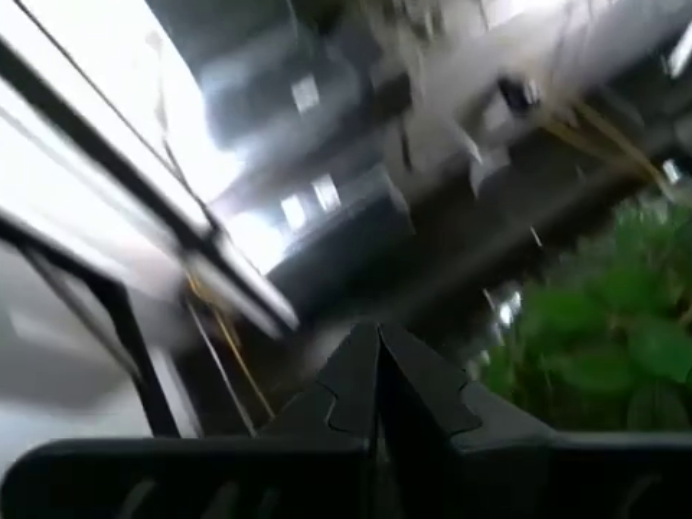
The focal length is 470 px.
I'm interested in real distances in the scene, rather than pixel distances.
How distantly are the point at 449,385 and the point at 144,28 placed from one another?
65.68 inches

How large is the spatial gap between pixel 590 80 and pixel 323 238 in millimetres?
2039

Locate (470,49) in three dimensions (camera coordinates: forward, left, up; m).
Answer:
(2.348, -0.627, 1.056)

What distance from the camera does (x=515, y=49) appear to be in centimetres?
250.2

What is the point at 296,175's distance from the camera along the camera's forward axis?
2245 millimetres

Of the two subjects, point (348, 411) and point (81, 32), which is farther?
point (81, 32)

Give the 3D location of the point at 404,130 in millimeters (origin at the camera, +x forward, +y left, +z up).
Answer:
(2453, -306, 677)

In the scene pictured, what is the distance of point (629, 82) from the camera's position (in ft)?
10.16

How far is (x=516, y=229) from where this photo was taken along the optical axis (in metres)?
2.92

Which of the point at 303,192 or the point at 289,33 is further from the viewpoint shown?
the point at 303,192

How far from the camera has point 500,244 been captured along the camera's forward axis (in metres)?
2.91

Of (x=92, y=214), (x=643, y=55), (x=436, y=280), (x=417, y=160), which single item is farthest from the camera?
(x=643, y=55)

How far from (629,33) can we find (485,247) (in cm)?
160.3

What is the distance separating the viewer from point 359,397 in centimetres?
6.8

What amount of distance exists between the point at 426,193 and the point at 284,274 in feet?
3.31

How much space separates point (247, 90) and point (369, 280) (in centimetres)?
139.9

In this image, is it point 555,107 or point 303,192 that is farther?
point 555,107

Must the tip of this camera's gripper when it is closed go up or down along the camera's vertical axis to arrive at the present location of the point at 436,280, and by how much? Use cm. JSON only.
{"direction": "down", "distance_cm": 10.9}

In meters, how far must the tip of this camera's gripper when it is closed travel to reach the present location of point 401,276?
2.79

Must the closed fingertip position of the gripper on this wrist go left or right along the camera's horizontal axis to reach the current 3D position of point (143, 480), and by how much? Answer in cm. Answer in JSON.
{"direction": "left", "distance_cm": 2.3}

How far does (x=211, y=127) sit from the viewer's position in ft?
6.13

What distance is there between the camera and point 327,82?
204.5cm

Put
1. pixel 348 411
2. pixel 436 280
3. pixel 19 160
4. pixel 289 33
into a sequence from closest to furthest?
1. pixel 348 411
2. pixel 19 160
3. pixel 289 33
4. pixel 436 280

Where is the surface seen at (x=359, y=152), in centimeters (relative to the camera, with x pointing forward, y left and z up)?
(237.8, -6.9, 54.7)

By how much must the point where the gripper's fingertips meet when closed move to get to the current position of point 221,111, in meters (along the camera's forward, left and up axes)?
(1.746, 0.509, 0.612)

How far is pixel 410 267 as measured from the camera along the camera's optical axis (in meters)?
2.88

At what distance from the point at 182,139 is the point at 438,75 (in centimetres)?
132.8
